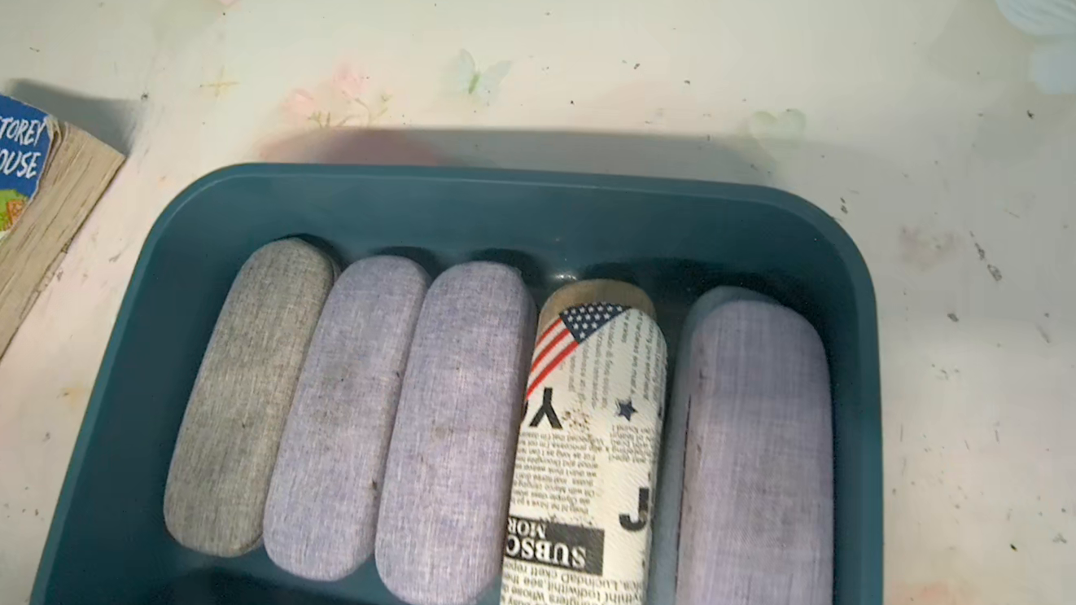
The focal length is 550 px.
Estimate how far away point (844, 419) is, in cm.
22.6
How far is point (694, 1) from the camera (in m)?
0.366
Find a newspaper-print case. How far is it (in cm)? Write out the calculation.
Location: (583, 497)
Edges: (509, 506), (652, 519)
Span in pixels = sqrt((652 - 509)**2 + (519 - 506)**2) = 144 px
Actual span ~ 5.9 cm
Distance = focal length * actual span / span in pixels = 550 * 5.9 / 144 = 22.5 cm
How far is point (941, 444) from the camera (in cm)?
27.3
